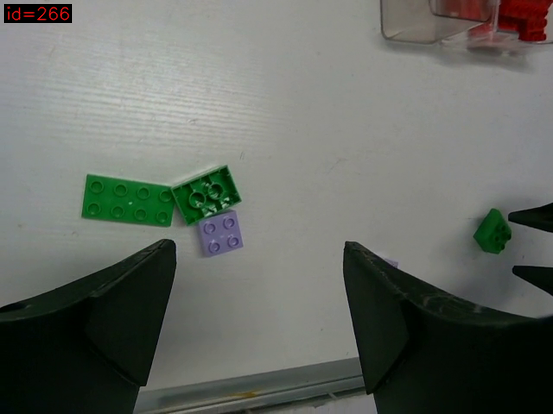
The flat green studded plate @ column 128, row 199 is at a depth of 25.2 cm.
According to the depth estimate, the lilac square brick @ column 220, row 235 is 27.2 cm from the camera.
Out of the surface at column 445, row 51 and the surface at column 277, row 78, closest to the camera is the surface at column 277, row 78.
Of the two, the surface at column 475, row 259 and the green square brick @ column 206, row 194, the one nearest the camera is the green square brick @ column 206, row 194.
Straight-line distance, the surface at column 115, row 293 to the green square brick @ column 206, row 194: 17.8 cm.
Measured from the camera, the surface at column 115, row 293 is 9.3 cm away.
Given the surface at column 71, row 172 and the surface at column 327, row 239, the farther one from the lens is the surface at column 327, row 239.
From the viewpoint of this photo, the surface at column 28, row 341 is 6.1 cm away.
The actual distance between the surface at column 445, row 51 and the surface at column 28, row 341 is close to 44.1 cm.
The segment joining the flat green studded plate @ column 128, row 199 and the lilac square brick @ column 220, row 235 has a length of 7.5 cm.
